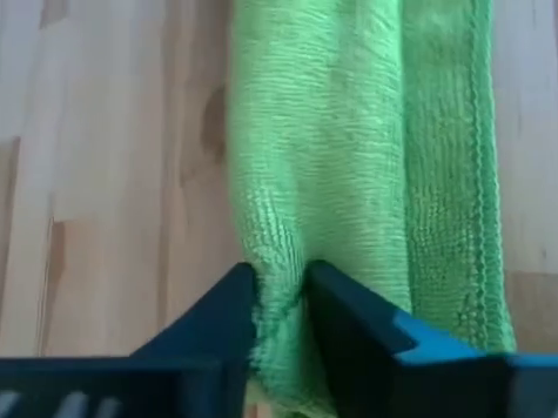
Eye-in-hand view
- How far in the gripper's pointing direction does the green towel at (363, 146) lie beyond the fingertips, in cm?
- around 0.8 centimetres
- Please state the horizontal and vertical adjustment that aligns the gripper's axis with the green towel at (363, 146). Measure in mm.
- right 23 millimetres, up 36 millimetres
